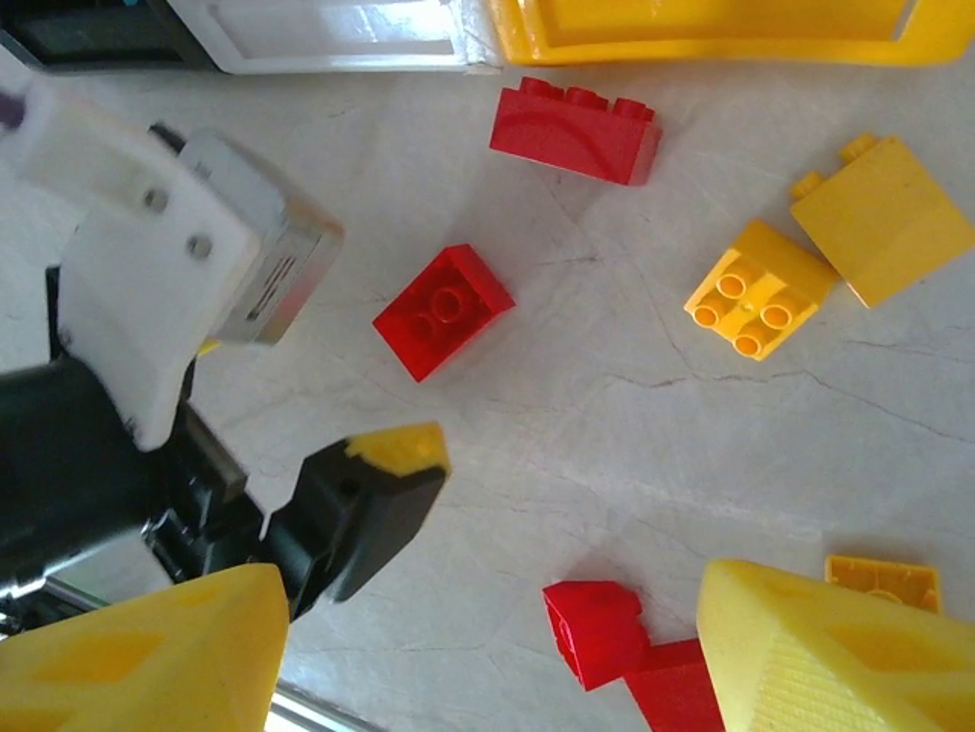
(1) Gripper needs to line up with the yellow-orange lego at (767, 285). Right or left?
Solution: right
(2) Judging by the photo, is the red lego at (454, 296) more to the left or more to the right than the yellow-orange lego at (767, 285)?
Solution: left
